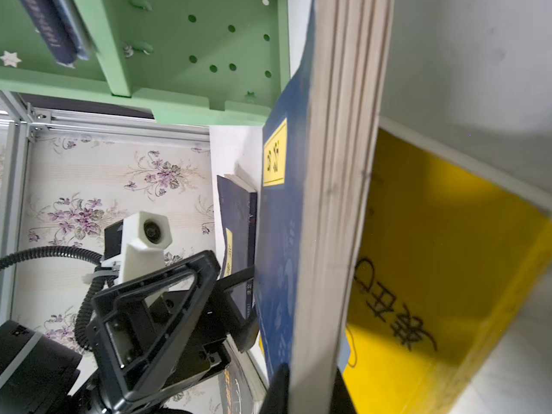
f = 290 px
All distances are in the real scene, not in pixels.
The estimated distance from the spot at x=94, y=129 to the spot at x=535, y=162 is eighty-three centimetres.
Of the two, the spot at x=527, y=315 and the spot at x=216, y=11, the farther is the spot at x=216, y=11.
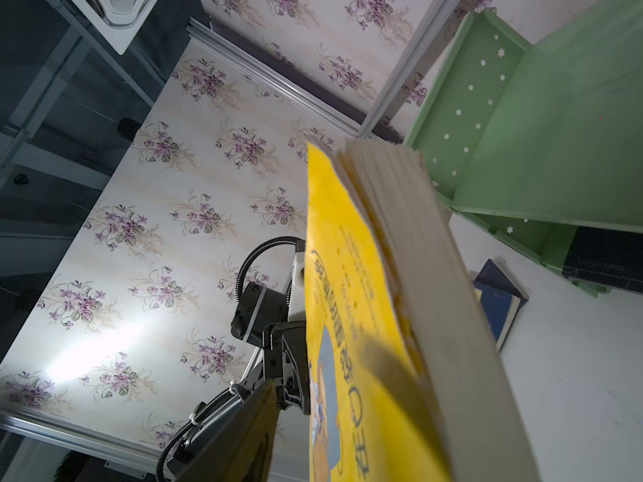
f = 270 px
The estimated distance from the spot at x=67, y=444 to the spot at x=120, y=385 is fifteen centimetres.
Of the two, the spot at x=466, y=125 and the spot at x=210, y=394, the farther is the spot at x=210, y=394.
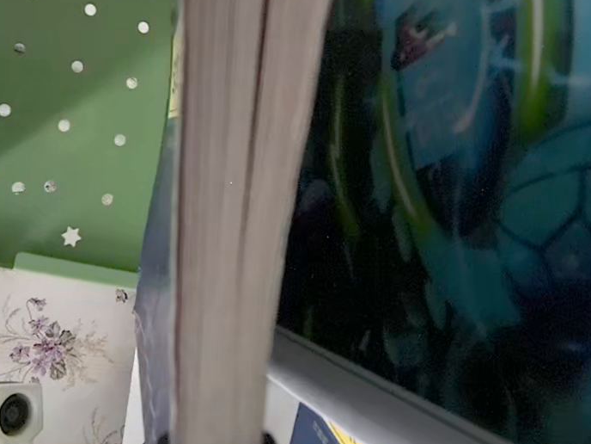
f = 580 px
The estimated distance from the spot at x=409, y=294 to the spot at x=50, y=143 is twenty-one centimetres.
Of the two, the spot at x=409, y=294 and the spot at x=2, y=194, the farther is the spot at x=2, y=194.
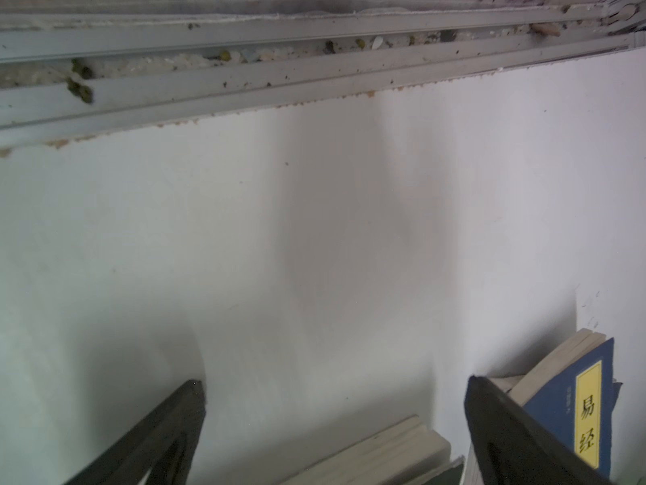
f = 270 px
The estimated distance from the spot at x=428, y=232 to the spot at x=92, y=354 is fourteen centimetres.
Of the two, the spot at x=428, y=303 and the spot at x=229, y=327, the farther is the spot at x=428, y=303.
